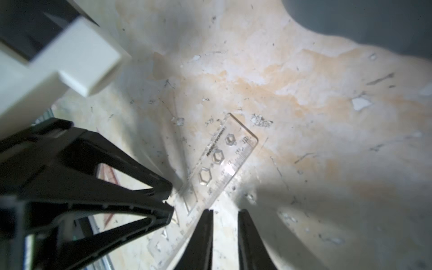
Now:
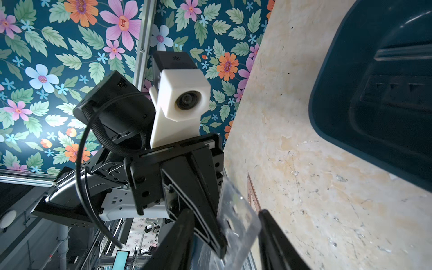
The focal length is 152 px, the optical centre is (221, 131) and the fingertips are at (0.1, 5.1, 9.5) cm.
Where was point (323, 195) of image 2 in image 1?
[228, 157]
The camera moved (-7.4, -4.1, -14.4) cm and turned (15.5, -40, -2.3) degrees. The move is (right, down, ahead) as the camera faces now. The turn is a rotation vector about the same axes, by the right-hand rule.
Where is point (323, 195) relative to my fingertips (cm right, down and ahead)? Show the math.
Same point in image 1: (228, 157)
Lens distortion: small
Corrected for the turn = (228, 157) rotated by (-15.5, 40, 2.3) degrees = (368, 228)
Parallax in x = 368 − 323 = 45 px
Pixels from centre = 368 − 221 = 147 px
Depth = (focal length × move right − pixels from centre × move ahead) / parallax = (152 × (-7.4) − 147 × (-14.4)) / 45 = (-1124.8 − (-2116.8)) / 45 = 992 / 45 = 22.0 cm
Right of the camera ≈ 14.8 cm
Down from the camera ≈ 8.7 cm
From the fingertips = (right, down, depth) − fingertips = (14.8, 8.7, 22.0) − (0.1, 5.1, 9.5) = (14.7, 3.6, 12.5) cm
Between the fingers? no
